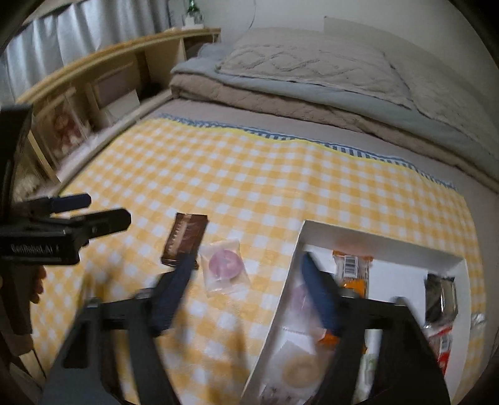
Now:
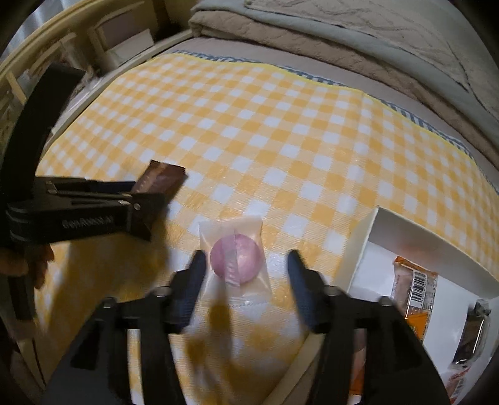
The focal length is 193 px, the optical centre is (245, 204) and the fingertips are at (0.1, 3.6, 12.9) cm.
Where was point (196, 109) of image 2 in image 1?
[186, 170]
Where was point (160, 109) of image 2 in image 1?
[158, 169]
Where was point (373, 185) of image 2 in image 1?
[312, 209]
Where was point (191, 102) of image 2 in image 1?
[181, 164]
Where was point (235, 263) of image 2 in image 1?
[225, 267]
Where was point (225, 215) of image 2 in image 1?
[215, 240]
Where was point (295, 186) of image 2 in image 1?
[259, 218]
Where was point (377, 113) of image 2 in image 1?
[318, 156]
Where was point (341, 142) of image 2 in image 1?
[288, 184]
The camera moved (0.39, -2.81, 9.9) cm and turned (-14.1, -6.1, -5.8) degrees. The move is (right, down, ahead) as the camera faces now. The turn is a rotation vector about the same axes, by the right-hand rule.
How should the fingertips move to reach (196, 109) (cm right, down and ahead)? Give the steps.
Match in image 1: (186, 170)
Lens distortion: too large to triangulate
Estimated depth: about 24.1 cm
Right of the camera: about -6.9 cm
Down from the camera: about -13.4 cm
Offset = (right, down, depth) - fingertips = (-6.9, -13.4, 24.1) - (0.1, 3.6, 12.9) = (-7.0, -17.0, 11.2) cm
Would the fingertips close on that exact spot? no
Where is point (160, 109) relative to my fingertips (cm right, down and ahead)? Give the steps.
Match in image 1: (158, 169)
Lens distortion: too large to triangulate
Estimated depth: about 24.9 cm
Right of the camera: about -13.1 cm
Down from the camera: about -14.7 cm
Offset = (right, down, depth) - fingertips = (-13.1, -14.7, 24.9) - (0.1, 3.6, 12.9) = (-13.2, -18.3, 12.0) cm
Would the fingertips close on that exact spot? no
